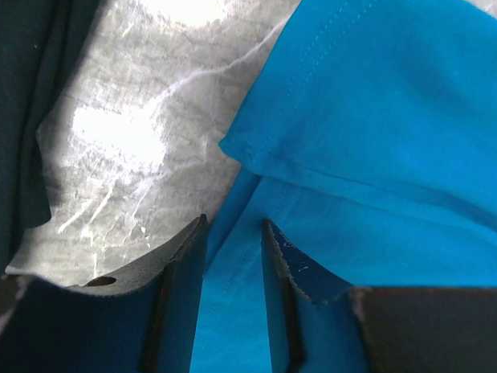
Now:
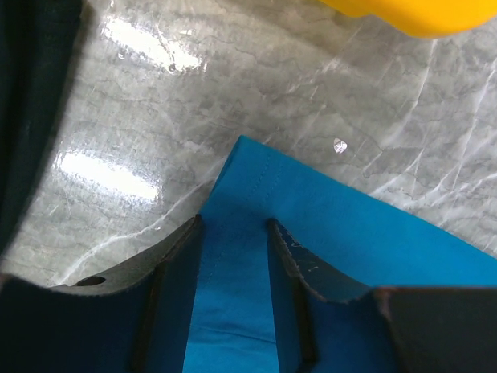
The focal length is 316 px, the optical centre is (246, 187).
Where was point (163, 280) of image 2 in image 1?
on the gripper
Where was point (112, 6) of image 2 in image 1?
out of view
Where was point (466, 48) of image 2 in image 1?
out of view
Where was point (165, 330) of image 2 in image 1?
on the gripper
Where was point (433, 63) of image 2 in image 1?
out of view
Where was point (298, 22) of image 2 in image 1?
out of view
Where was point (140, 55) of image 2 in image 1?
out of view
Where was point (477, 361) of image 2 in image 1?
on the gripper
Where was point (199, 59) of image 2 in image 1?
out of view
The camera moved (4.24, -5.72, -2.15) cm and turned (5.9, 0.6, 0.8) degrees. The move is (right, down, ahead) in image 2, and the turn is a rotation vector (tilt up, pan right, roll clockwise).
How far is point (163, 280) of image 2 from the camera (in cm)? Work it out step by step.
Same point in image 1: it moves with the camera, so can't triangulate
Depth ≈ 8.2 cm
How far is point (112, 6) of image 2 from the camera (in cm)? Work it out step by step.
Same point in image 1: out of view, so can't triangulate
Depth ≈ 12.3 cm
